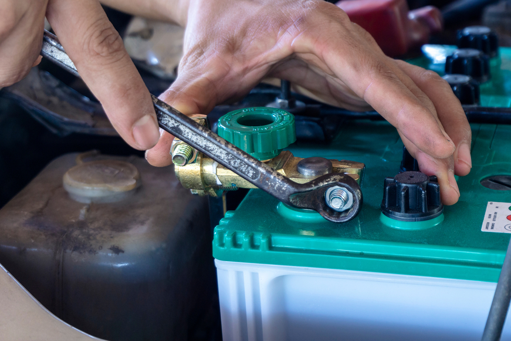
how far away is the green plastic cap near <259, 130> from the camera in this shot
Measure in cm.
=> 34.3 cm or so.
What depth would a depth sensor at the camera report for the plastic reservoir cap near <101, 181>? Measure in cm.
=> The camera is 41.1 cm from the plastic reservoir cap near <101, 181>.
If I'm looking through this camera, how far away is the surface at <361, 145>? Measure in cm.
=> It's about 41.6 cm away.
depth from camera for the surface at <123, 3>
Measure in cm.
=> Roughly 51.3 cm.
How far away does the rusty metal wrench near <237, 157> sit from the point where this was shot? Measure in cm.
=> Roughly 31.4 cm.
